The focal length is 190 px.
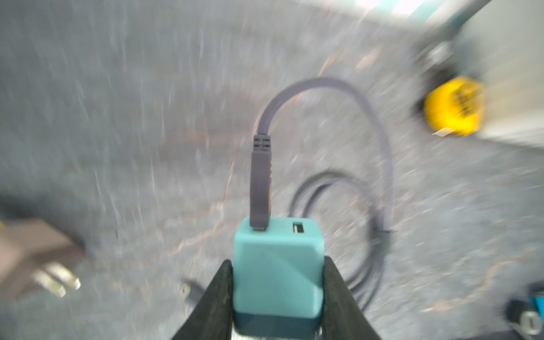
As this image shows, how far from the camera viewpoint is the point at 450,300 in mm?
217

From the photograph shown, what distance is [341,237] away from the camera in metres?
0.207

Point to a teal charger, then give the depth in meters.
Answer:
[277,271], 0.080 meters

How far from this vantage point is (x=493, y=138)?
0.247 m

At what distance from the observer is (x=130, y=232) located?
0.570 feet

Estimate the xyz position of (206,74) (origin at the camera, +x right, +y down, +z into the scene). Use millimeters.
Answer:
(-76, -93, 209)

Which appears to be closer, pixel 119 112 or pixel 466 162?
pixel 119 112

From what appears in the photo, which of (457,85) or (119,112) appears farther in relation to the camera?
(457,85)

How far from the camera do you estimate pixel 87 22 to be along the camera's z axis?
196 mm

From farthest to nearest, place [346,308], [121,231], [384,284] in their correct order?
[384,284], [121,231], [346,308]

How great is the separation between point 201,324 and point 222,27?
25.7 cm

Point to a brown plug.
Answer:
[35,259]

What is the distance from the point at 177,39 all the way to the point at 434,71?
1.030ft

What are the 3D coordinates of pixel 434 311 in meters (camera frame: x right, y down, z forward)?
(0.179, 0.153, 0.212)

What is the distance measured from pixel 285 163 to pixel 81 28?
0.248m

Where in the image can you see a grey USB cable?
(261, 176)

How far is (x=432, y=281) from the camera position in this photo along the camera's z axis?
0.712 ft

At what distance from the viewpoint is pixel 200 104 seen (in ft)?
0.666

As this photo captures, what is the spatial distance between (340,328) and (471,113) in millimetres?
296

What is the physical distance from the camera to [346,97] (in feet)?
0.768
